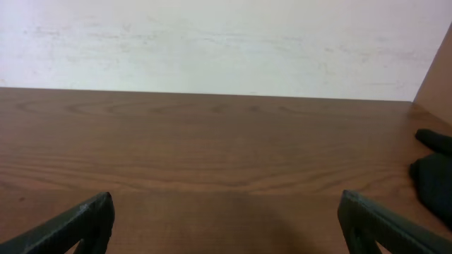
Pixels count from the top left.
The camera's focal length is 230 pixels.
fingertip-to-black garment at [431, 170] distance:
437 mm
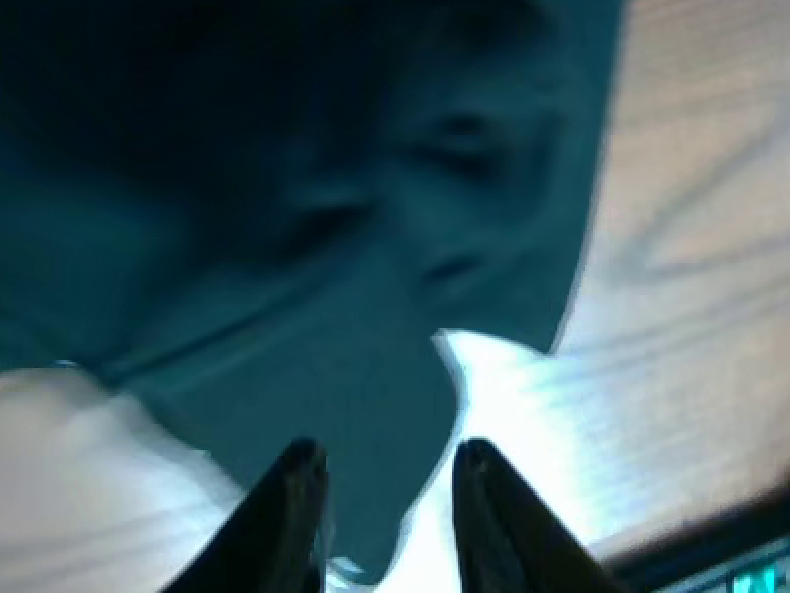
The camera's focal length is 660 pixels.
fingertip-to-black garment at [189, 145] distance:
138 mm
